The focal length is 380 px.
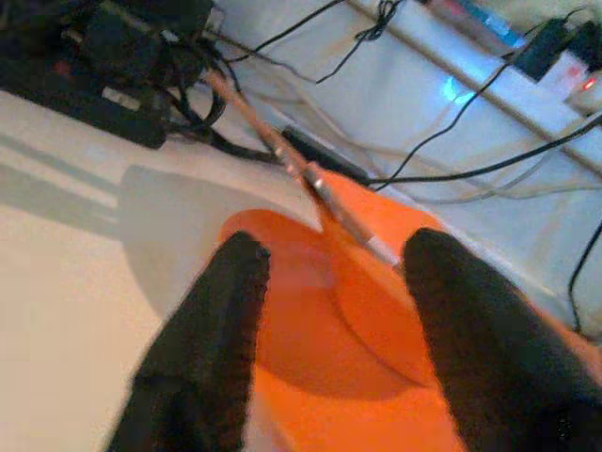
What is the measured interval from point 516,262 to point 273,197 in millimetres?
415

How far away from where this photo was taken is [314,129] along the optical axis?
54.1 centimetres

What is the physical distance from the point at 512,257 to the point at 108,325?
0.570m

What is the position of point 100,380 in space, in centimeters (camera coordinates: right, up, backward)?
(-6.8, -5.2, -12.7)

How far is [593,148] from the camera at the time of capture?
0.484 meters

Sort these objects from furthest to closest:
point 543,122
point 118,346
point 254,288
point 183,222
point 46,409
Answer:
point 543,122
point 183,222
point 118,346
point 46,409
point 254,288

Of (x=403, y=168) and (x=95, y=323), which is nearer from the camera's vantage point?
(x=95, y=323)

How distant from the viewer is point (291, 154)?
20.1 centimetres

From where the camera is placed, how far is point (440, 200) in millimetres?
553

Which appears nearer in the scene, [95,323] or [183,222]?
[95,323]

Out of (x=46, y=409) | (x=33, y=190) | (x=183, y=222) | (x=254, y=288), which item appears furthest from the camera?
(x=183, y=222)

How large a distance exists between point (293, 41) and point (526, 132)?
0.335 meters

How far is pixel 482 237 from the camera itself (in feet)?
1.841

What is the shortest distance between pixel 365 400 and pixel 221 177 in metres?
0.221

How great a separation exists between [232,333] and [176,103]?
1.214 feet

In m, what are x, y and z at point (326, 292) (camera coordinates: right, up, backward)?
(0.015, -0.041, -0.235)

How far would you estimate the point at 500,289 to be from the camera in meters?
0.071

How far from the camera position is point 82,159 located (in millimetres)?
233

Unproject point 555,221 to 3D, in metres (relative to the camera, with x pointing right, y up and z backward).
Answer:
(0.359, 0.007, -0.533)

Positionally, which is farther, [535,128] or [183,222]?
[535,128]

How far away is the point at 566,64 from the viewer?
51.5 cm

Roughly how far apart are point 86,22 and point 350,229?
238 mm

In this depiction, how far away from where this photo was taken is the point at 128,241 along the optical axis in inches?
7.63
